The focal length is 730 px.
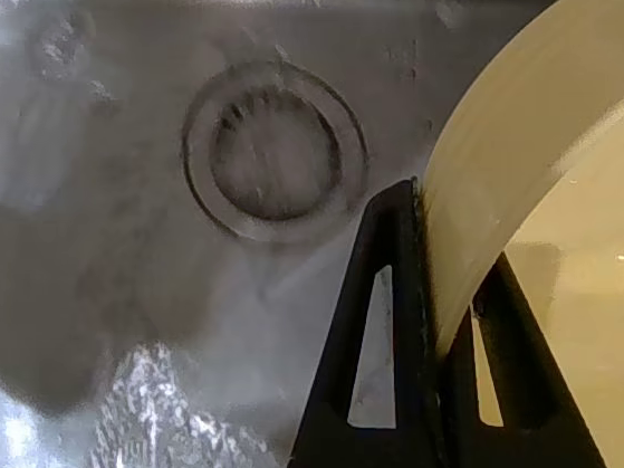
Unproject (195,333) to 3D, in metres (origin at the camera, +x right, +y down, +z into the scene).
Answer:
(-0.066, 0.057, 0.420)

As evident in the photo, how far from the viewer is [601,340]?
0.543ft

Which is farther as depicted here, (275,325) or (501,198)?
(275,325)

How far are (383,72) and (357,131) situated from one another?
45mm

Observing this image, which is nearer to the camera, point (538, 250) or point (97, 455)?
point (538, 250)

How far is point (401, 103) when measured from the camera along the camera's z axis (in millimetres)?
484

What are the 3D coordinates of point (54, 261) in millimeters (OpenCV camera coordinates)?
(-140, 15, 404)

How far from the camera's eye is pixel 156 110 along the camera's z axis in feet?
1.430

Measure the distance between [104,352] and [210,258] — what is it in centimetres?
8.0

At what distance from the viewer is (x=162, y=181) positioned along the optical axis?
43.1cm

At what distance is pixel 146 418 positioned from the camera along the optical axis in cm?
40.1

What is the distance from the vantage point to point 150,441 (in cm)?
39.8

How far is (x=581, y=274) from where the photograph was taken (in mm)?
164

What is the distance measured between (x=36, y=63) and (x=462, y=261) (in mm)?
377

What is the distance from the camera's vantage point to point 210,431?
1.341 ft

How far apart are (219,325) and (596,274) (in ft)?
0.955

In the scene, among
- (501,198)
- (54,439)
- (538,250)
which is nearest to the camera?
(501,198)

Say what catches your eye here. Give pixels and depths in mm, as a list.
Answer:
- drain (272, 153): 457 mm
